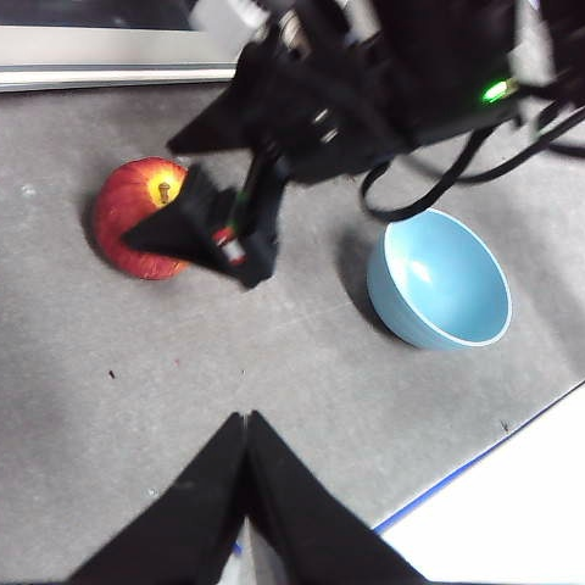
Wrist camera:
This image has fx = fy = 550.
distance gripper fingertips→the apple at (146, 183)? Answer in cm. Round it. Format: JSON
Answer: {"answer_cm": 25}
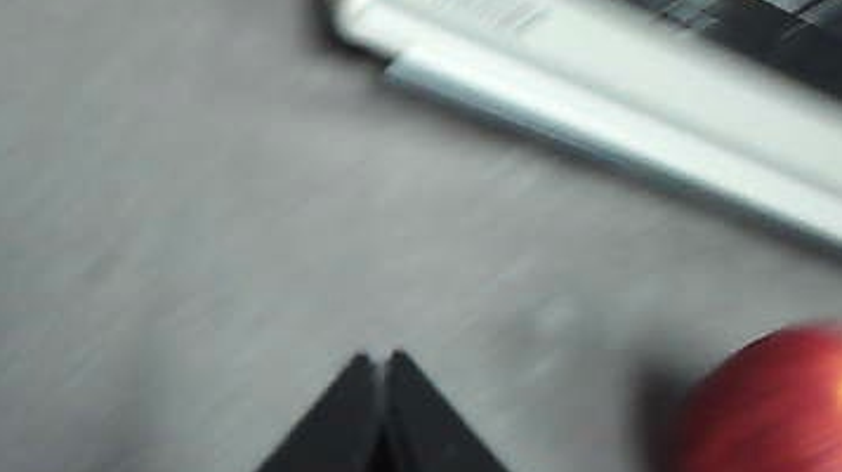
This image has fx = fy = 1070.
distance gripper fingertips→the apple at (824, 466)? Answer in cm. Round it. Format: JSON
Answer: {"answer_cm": 21}
